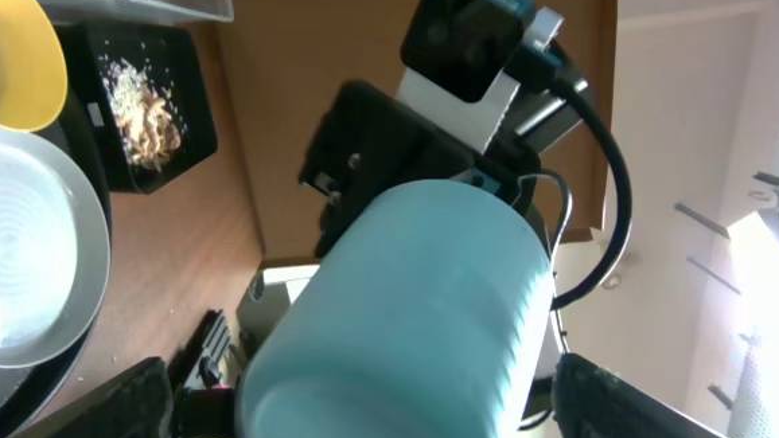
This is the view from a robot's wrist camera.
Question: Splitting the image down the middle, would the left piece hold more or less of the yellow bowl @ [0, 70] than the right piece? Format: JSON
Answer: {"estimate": "more"}

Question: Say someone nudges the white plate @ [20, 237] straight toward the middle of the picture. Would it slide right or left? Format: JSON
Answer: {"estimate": "right"}

